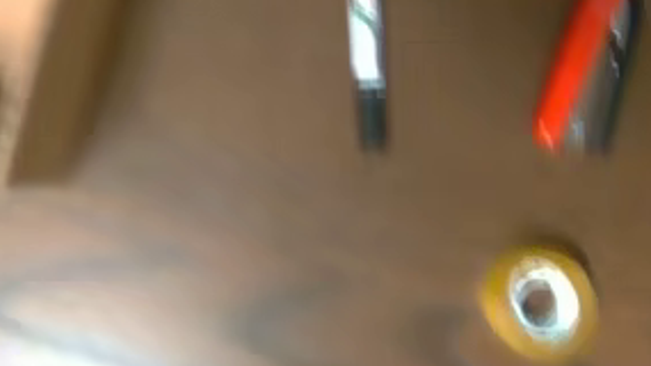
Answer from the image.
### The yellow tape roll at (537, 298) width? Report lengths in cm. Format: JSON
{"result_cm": 6.6}

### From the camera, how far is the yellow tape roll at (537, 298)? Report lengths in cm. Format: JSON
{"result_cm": 39.7}

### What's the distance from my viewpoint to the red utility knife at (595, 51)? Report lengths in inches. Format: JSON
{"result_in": 15.8}

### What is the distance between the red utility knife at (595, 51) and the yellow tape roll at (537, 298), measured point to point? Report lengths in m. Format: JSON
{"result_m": 0.137}

